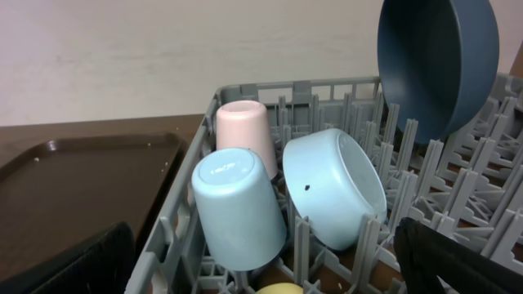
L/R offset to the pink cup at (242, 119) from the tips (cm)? 1.9 cm left
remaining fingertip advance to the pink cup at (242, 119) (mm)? 192 mm
